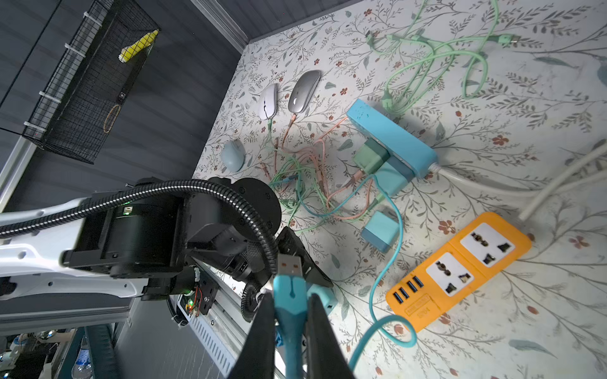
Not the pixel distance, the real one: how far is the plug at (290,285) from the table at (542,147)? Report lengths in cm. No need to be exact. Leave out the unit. 35
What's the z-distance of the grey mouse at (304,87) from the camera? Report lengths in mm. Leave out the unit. 507
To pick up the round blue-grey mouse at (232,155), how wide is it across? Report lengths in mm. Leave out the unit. 69
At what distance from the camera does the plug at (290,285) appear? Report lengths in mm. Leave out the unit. 105
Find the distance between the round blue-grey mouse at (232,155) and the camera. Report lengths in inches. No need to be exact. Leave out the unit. 23
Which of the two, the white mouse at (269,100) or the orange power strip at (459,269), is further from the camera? white mouse
